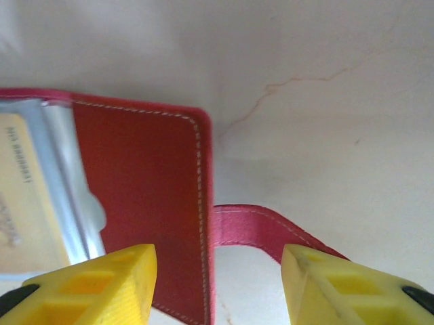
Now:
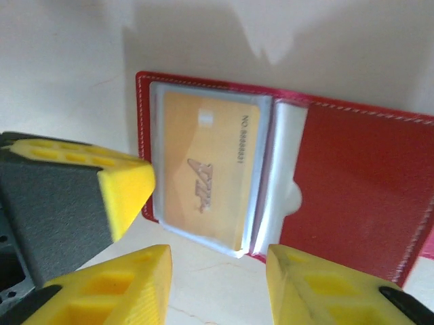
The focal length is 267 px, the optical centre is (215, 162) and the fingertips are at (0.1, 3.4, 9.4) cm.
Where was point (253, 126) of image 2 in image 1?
[24, 137]
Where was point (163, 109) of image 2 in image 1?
out of view
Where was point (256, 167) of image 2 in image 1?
[55, 182]
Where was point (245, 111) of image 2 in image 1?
[6, 122]
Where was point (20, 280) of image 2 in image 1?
out of view
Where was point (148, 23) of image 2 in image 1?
out of view
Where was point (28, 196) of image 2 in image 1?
out of view
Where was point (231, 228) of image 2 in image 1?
[53, 253]
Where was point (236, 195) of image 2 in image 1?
[41, 217]
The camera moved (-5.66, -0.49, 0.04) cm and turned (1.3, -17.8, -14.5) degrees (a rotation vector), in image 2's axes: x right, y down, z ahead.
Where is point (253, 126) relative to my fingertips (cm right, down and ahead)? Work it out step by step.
In image 1: (24, 137)
Lens distortion: small
Without the rotation = (24, 137) rotated by (-1.3, 17.8, 14.5) degrees = (138, 116)
Shift in x = 138 - 253 = -115 px
Pixels from centre = 138 - 215 = -77 px
Depth = (focal length * move right - pixels from centre * move ahead) / shift = (267 * (-5.66) - (-77) * 0.04) / (-115) = (-1511.22 - (-3.08)) / (-115) = -1508.14 / (-115) = 13.1 cm
Right of the camera = (x - centre x) * depth / focal length = (253 - 215) * 13.1 / 267 = 1.9 cm
Down from the camera = (y - centre y) * depth / focal length = (126 - 162) * 13.1 / 267 = -1.8 cm
From the fingertips = (right, down, depth) - fingertips = (1.9, -1.8, 13.1) - (0.1, 3.4, 9.4) = (1.8, -5.2, 3.7) cm
If I closed now, would that point be between the fingertips? no
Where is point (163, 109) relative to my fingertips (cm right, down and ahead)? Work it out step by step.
In image 1: out of view, so can't triangulate
Estimated depth ≈ 14.7 cm
Right of the camera = (x - centre x) * depth / focal length = (163 - 215) * 14.7 / 267 = -2.9 cm
Down from the camera = (y - centre y) * depth / focal length = (109 - 162) * 14.7 / 267 = -2.9 cm
From the fingertips = (right, down, depth) - fingertips = (-2.9, -2.9, 14.7) - (0.1, 3.4, 9.4) = (-3.0, -6.3, 5.3) cm
If I closed now, would that point be between the fingertips? no
